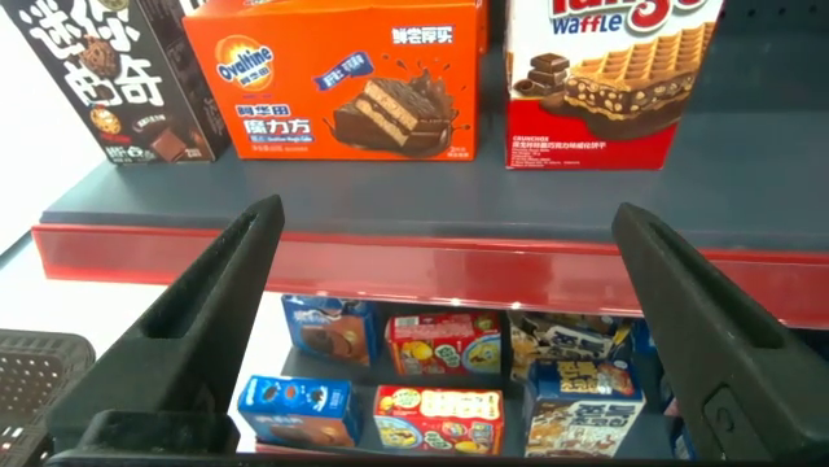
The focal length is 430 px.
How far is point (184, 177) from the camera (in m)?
0.306
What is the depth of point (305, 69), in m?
0.257
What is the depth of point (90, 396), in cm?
6.6
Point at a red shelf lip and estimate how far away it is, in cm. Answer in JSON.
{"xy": [494, 273], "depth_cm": 24.3}
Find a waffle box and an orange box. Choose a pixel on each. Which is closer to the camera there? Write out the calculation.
Waffle box: at (605, 56), depth ≈ 22.0 cm
Orange box: at (341, 75), depth ≈ 25.6 cm
Depths: 22.0 < 25.6
Closer: waffle box
